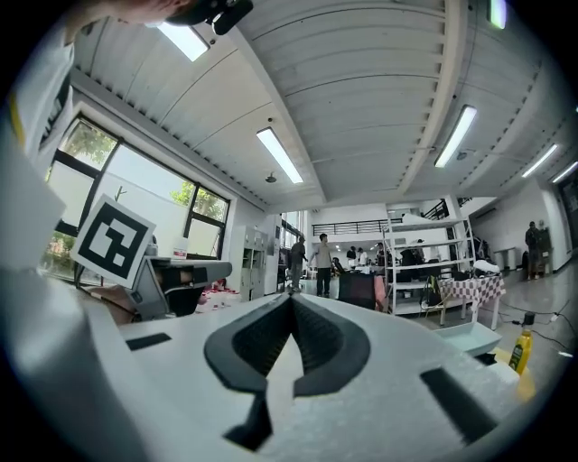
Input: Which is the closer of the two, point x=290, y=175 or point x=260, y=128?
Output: point x=260, y=128
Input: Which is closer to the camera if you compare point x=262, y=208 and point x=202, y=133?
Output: point x=202, y=133
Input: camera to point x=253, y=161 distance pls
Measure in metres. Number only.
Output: 2.39
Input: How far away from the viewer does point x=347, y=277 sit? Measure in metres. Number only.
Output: 1.82
